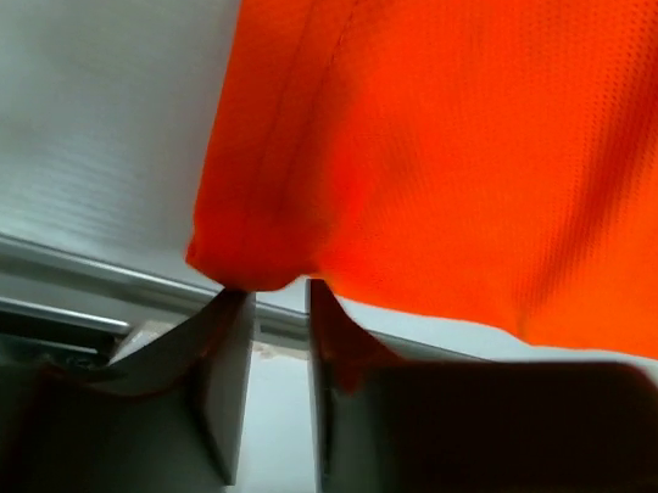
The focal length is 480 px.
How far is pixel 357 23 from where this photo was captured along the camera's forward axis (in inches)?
3.74

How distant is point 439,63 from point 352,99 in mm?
20

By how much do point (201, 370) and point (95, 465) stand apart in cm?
3.3

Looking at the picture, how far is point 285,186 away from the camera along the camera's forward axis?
124 millimetres

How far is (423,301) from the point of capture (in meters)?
0.18

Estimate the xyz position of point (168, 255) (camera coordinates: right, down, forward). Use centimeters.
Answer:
(-5.4, 0.3, 15.8)

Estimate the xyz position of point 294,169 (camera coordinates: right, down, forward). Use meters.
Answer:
(-0.009, -0.019, 0.120)

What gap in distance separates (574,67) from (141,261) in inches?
5.38

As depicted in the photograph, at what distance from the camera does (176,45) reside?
0.10 metres

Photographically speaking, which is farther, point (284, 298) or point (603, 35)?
point (284, 298)

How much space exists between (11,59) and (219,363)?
0.08m

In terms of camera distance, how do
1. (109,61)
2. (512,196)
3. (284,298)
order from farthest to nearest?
(284,298)
(512,196)
(109,61)

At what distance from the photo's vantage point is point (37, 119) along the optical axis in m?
0.11

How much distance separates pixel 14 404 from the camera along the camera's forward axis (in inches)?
1.66

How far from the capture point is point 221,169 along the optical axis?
12.0 centimetres

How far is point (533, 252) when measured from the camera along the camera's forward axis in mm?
160

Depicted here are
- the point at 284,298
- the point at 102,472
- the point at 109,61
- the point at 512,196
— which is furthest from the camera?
the point at 284,298

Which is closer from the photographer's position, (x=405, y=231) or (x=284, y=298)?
(x=405, y=231)

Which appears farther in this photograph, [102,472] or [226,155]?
[226,155]

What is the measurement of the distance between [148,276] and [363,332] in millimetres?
101

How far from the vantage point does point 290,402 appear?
0.28m

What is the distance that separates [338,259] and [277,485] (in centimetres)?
43.6

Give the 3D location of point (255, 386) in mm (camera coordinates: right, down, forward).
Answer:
(-40, 75, 256)
